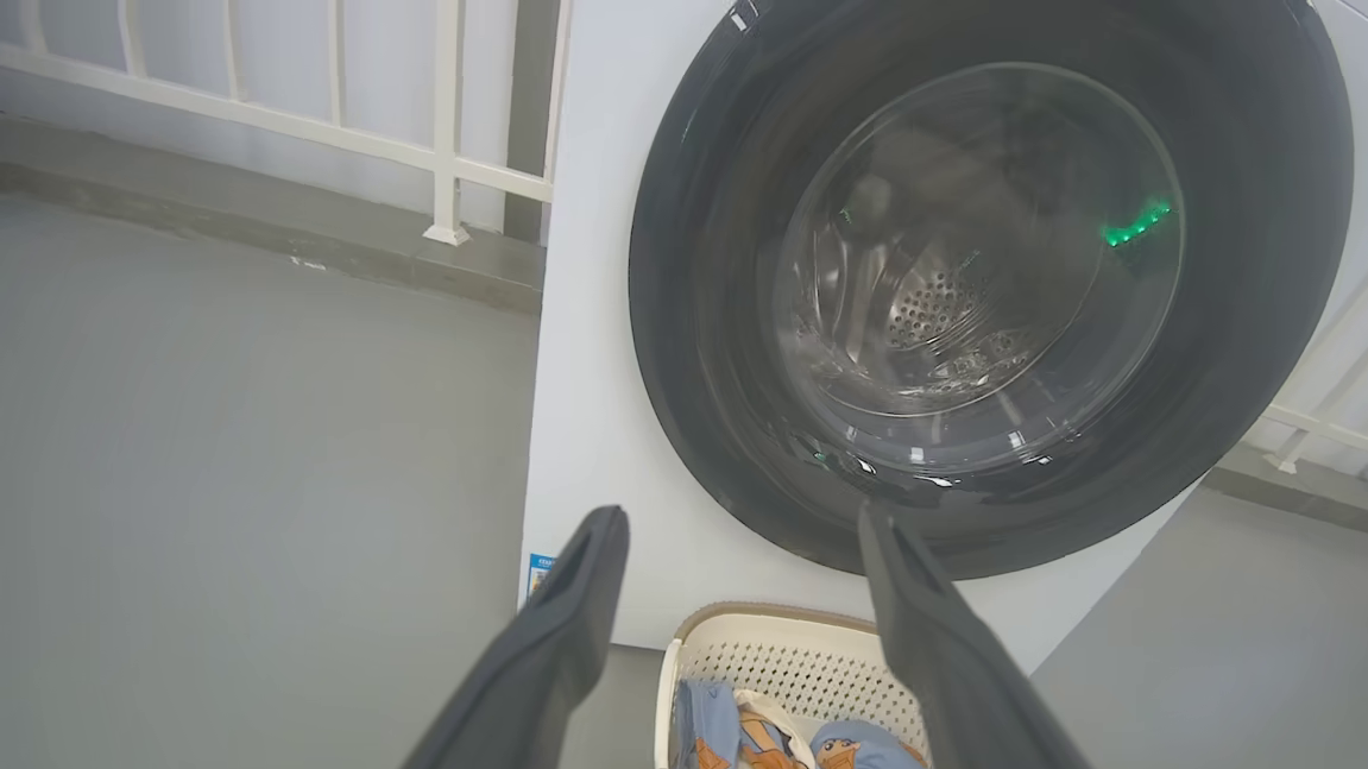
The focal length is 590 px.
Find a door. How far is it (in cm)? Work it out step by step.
Location: (714, 391)
Edges: (629, 290), (1329, 290)
Span in the image = 1329 - 629 = 700 px
Physical span ~ 46.9 cm
Depth = focal length * physical span / span in the image = 590 * 46.9 / 700 = 39.5 cm
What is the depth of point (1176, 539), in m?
1.205
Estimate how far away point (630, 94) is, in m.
0.336
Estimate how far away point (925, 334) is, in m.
0.487
